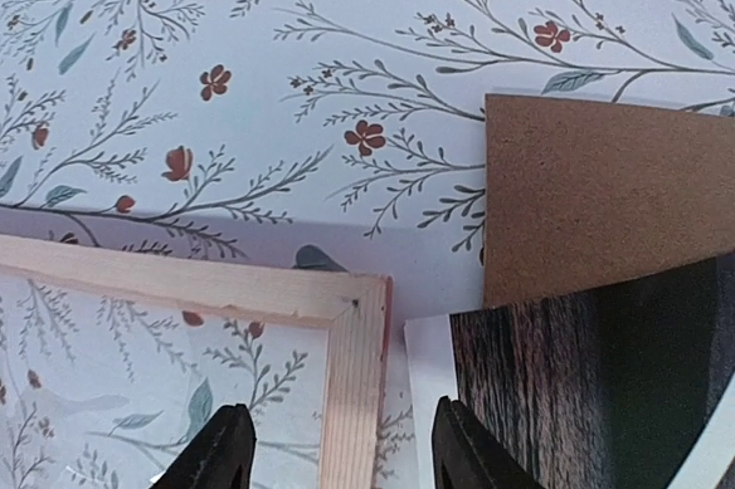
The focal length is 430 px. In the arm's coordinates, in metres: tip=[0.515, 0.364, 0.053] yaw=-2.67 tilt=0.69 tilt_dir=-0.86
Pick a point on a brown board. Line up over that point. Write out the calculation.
Brown board: at (607, 194)
Where the gripper would land: (360, 397)
Error right in the image ~ 0.091 m
Error up in the image ~ 0.061 m
Image right, in the arm's axes = (cos(yaw), sin(yaw)) = (cos(-2.67), sin(-2.67)) = (-0.891, -0.454)
Image up, in the arm's axes = (-sin(yaw), cos(yaw)) = (0.454, -0.891)
Move = error right * image right + error up * image up = 0.091 * (-0.891, -0.454) + 0.061 * (0.454, -0.891) = (-0.053, -0.096) m
Goal = tip + move = (0.515, 0.364) + (-0.053, -0.096) = (0.462, 0.268) m
Length of the move = sqrt((-0.053)**2 + (-0.096)**2) = 0.110 m
Lined up before the move (within 0.02 m)? 0.110 >= 0.02, so no
